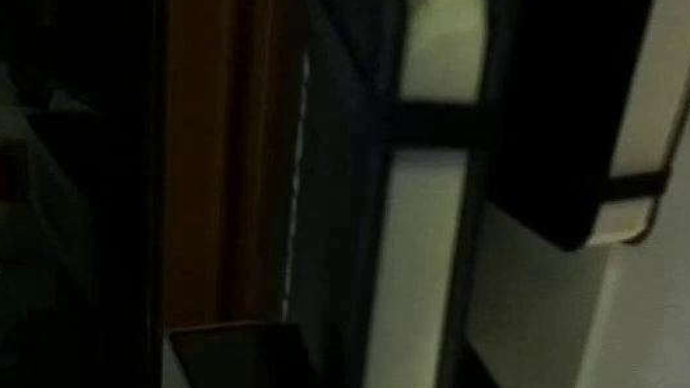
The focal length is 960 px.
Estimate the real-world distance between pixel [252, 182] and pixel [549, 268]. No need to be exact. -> About 15 cm
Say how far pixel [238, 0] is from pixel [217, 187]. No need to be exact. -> About 7 cm
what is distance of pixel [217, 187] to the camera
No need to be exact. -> About 36 cm
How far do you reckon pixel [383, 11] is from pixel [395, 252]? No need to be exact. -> About 3 cm
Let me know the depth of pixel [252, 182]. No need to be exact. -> About 36 cm
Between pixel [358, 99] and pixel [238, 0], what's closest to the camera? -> Pixel [358, 99]
